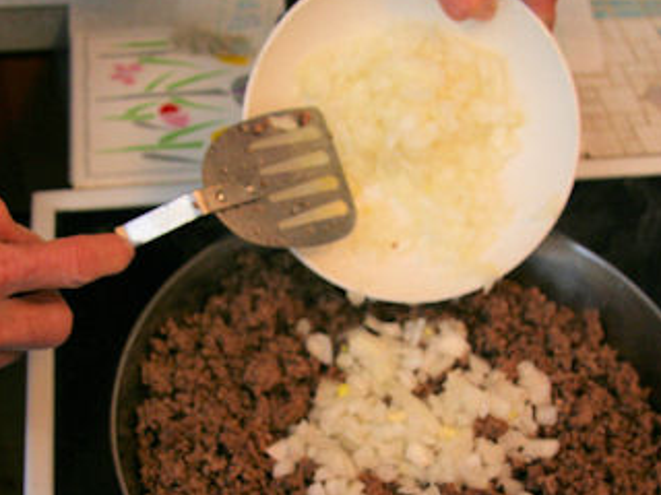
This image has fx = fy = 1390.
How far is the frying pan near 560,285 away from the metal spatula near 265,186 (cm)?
18.6 centimetres
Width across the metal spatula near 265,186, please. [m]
0.064 metres
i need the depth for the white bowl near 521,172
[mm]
728 millimetres
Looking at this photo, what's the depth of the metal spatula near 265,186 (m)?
0.685 metres
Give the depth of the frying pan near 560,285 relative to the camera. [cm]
77.1 centimetres
